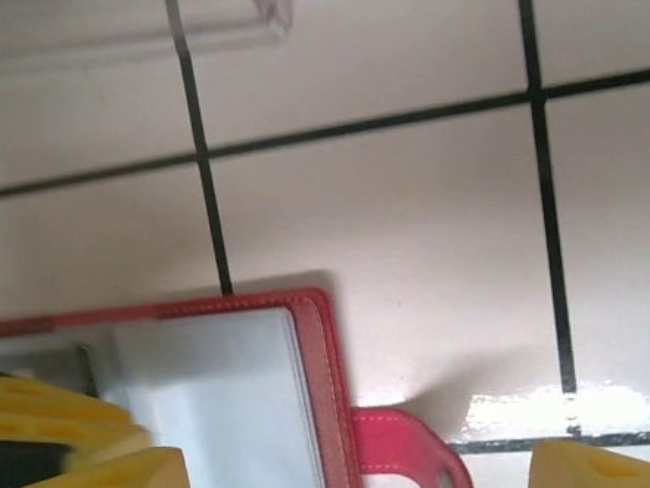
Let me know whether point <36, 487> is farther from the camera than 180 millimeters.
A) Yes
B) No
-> B
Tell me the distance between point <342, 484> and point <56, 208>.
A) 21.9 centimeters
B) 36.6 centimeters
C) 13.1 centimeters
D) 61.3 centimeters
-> C
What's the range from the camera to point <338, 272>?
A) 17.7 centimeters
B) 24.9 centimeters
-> A
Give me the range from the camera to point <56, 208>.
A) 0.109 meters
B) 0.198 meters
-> B
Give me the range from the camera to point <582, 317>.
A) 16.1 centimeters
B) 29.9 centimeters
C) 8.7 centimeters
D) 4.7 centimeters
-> A
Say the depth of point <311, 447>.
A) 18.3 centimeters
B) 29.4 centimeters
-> A
